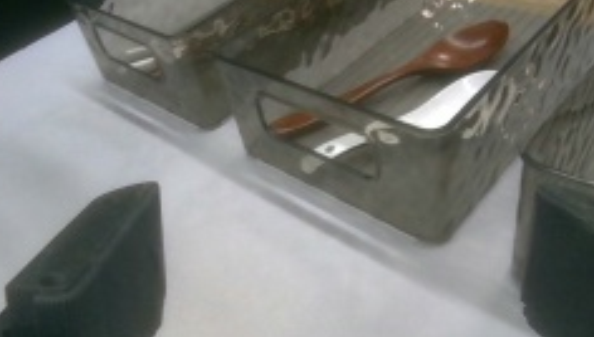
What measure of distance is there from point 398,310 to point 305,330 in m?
0.045

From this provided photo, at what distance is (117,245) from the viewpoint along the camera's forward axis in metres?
0.076

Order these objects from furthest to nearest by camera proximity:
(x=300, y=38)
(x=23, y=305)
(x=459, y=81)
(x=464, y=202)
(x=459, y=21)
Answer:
(x=459, y=21) → (x=300, y=38) → (x=459, y=81) → (x=464, y=202) → (x=23, y=305)

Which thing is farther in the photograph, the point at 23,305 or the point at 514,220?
the point at 514,220

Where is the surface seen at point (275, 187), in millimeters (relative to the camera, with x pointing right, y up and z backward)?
(-13, -12, -332)

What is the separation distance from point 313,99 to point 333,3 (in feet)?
0.483

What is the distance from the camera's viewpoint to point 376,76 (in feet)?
1.308

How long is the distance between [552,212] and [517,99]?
20.6cm

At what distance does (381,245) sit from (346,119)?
71mm

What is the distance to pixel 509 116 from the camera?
10.99 inches

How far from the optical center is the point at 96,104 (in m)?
0.441

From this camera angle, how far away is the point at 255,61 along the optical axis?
1.119 feet

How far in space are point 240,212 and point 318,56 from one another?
13.3cm

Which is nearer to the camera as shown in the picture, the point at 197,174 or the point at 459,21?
the point at 197,174

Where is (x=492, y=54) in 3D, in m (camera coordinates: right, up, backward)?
(0.132, 0.077, -0.371)

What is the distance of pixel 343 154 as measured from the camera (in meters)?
0.323

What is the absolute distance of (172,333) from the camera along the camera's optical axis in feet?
0.880

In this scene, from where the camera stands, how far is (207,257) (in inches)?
11.87

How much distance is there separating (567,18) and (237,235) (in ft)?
0.703

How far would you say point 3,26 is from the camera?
2.184 feet

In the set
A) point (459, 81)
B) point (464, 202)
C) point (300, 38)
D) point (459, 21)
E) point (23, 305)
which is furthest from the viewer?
point (459, 21)

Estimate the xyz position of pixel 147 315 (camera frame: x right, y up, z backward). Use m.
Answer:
(-0.024, -0.023, -0.086)

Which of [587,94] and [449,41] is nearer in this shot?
[587,94]
